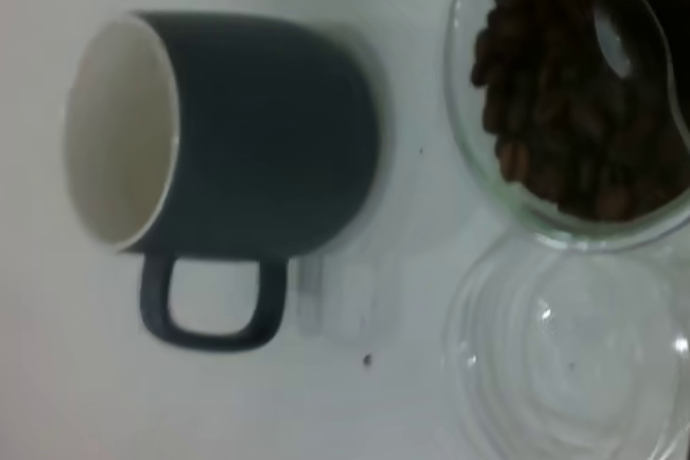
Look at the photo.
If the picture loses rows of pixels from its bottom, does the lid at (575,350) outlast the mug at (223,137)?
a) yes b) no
b
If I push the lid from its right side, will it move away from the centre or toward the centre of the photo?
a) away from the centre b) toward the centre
b
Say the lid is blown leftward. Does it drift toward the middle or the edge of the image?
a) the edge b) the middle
b
